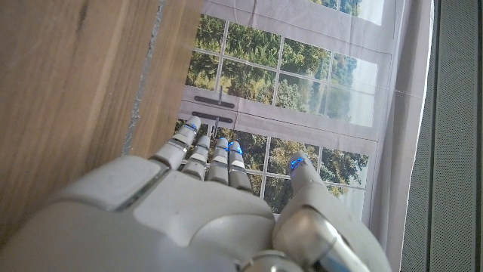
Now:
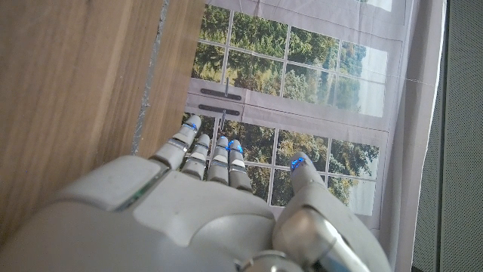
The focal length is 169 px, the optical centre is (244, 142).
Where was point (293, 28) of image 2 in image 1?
[286, 39]
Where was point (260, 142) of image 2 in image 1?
[252, 149]
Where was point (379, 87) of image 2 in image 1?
[369, 98]
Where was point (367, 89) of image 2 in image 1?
[357, 99]
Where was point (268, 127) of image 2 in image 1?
[260, 134]
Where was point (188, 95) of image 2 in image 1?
[182, 102]
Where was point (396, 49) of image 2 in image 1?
[386, 61]
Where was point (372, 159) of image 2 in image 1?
[362, 168]
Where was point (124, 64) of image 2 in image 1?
[114, 81]
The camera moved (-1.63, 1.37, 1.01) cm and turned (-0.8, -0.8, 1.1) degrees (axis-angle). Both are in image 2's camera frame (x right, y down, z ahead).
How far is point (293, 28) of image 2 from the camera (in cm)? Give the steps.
In image 1: (286, 39)
Lens distortion: small, but non-square pixels can throw off triangulation
Depth by eye ~ 57.0 cm
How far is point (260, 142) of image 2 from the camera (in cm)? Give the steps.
In image 1: (252, 149)
Lens distortion: small
With the camera's turn undone = (252, 149) rotated by (0.8, 0.8, -1.1) degrees = (254, 146)
Disparity in x = 254 - 260 = -6 px, too small to triangulate
Depth by eye ~ 53.5 cm
